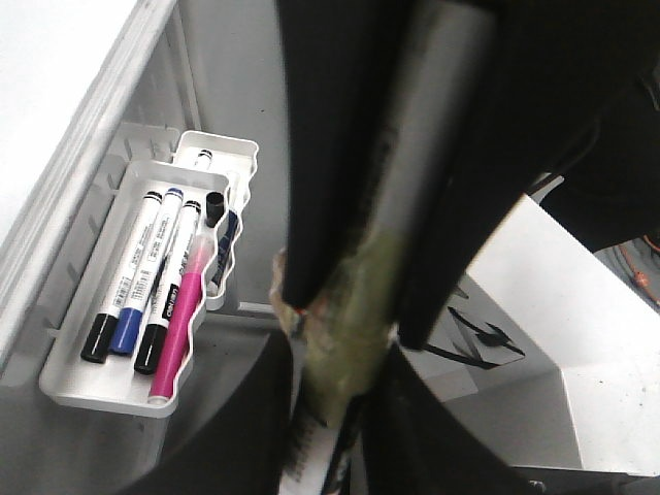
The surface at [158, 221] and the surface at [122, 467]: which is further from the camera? The surface at [122, 467].
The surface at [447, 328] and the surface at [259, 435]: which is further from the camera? The surface at [447, 328].
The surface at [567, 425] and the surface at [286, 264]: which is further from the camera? The surface at [567, 425].
